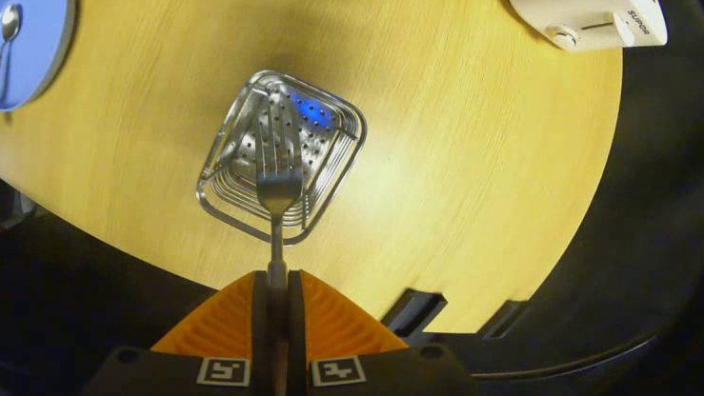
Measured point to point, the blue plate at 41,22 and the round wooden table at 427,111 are 18 inches apart.
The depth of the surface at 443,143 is 11 inches.
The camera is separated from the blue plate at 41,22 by 6 inches.
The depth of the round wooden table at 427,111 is 11 inches.
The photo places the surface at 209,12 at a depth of 8 inches.
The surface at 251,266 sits 12 inches from the camera.
